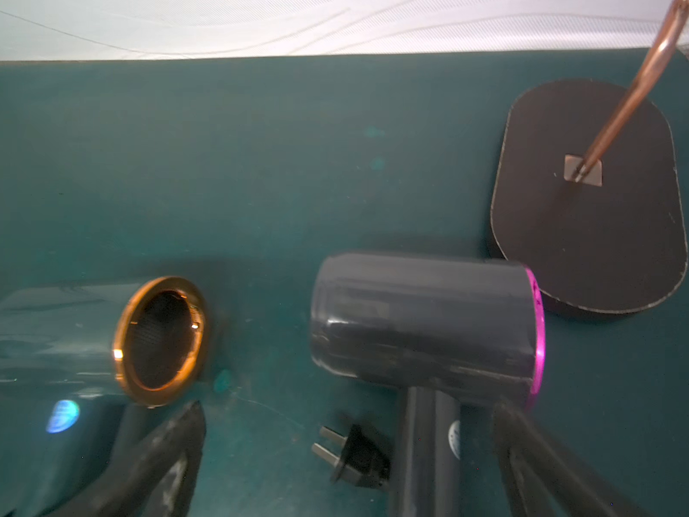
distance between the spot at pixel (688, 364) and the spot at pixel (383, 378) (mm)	193
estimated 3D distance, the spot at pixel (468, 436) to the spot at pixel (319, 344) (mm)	108
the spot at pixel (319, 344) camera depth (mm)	163
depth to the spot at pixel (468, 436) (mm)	181
